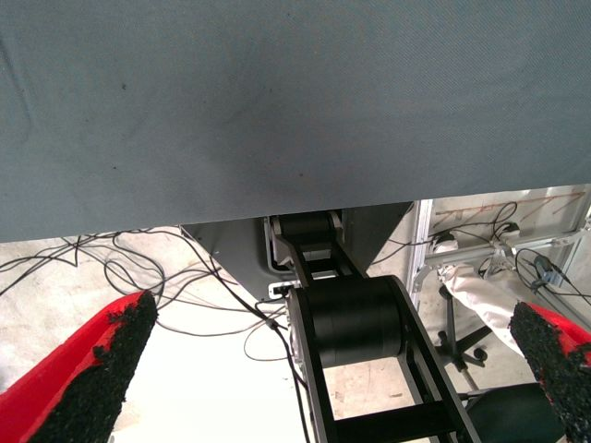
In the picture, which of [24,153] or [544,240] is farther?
[544,240]

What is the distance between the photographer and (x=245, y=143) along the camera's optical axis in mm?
198

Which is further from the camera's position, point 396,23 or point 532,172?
point 532,172

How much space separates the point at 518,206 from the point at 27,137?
1.57 m

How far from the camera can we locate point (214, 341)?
4.903ft

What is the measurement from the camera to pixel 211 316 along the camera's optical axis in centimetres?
142.2

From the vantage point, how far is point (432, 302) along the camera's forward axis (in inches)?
64.11

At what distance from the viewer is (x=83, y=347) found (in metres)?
0.07

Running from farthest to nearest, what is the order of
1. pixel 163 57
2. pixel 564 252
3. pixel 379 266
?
1. pixel 564 252
2. pixel 379 266
3. pixel 163 57

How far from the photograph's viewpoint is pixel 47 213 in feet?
0.65

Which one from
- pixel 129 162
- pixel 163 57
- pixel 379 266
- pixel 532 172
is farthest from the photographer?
pixel 379 266

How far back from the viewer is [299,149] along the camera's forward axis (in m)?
0.20

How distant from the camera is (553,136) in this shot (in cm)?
23.3

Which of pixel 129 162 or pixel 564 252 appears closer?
pixel 129 162

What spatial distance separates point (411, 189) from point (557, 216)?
1581mm

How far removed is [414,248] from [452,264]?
7.66 inches

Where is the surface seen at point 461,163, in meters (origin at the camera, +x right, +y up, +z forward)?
(0.103, 0.040, 0.231)

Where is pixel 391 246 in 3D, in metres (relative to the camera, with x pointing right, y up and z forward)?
(0.350, -0.084, 1.394)

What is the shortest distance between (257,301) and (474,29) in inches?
38.70

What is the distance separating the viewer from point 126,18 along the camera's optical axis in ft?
0.52

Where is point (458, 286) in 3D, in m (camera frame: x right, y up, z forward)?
(0.634, -0.249, 1.447)

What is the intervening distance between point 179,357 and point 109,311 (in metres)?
1.61

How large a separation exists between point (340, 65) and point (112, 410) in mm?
176
